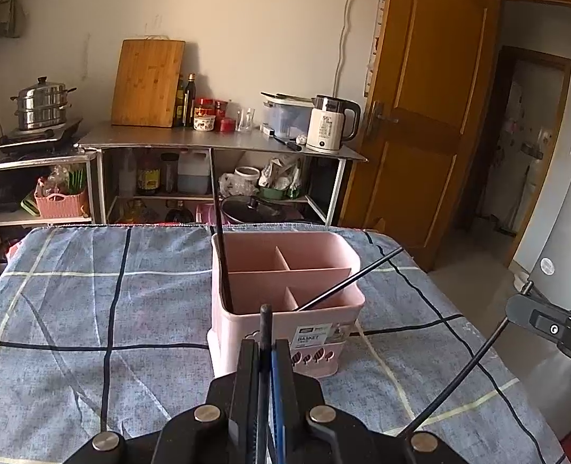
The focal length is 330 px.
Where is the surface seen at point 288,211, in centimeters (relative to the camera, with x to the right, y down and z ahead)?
(1.8, -10.6, 170.4)

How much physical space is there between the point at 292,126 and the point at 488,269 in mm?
2078

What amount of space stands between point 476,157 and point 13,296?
350.7cm

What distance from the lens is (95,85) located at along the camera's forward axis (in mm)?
1318

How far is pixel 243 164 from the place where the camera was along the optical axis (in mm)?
1740

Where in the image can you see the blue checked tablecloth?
(84, 317)

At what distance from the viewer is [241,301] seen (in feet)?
1.05

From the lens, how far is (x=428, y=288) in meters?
0.57

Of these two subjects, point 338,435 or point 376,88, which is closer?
point 338,435

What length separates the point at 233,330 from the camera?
0.28m

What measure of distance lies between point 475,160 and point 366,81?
1.82 metres

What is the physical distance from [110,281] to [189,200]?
1.25 m

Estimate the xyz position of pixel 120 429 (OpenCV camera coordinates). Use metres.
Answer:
(-0.158, 0.187, 0.243)

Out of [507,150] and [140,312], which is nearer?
[140,312]

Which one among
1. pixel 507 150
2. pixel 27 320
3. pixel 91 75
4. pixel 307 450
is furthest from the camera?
pixel 507 150

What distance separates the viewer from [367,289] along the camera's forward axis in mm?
536

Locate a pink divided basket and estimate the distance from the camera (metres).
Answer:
(286, 317), 0.294 metres

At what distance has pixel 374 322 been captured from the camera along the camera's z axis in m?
0.46

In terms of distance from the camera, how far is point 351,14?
150.5 cm
